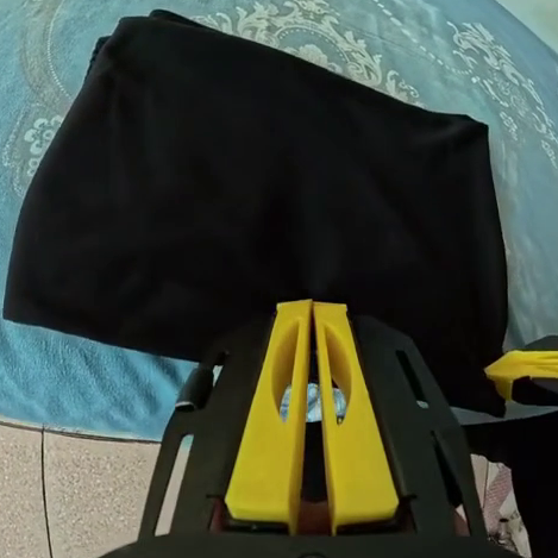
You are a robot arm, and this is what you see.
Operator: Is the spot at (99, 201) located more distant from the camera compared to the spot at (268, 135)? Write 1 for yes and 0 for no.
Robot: 0
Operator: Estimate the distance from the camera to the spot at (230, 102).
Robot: 11.3 inches
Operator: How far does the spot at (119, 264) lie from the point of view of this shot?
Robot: 9.1 inches
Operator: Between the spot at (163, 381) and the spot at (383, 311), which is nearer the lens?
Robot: the spot at (163, 381)
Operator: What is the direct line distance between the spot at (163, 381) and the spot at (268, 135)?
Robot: 9.3 inches
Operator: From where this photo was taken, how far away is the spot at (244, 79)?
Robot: 11.7 inches
